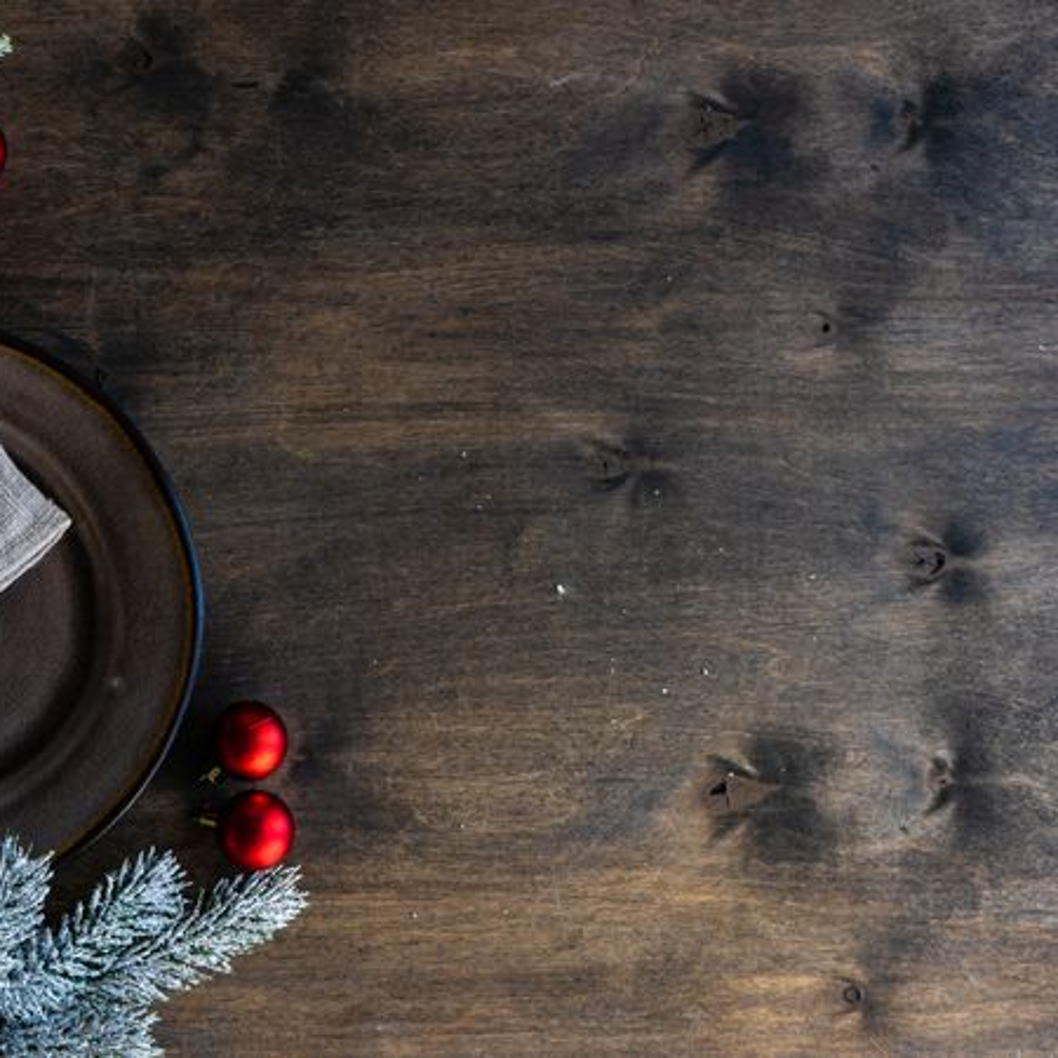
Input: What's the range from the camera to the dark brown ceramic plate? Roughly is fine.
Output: 972 mm
